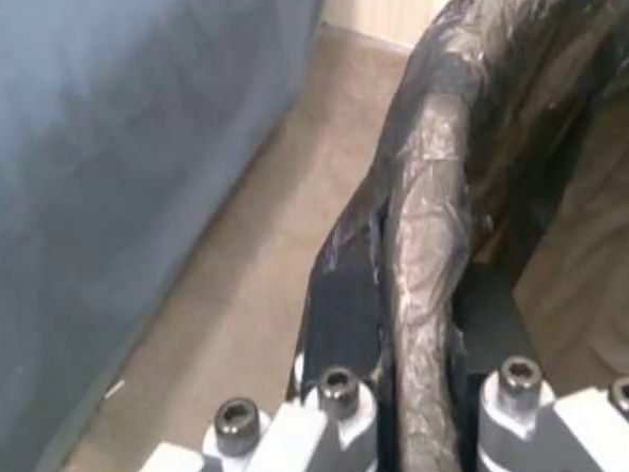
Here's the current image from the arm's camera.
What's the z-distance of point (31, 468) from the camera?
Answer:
15.0 inches.
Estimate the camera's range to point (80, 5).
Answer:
16.0 inches.
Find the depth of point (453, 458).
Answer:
3.8 inches.
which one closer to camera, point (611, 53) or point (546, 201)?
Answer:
Point (611, 53).
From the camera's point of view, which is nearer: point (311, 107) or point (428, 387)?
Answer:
Point (428, 387).
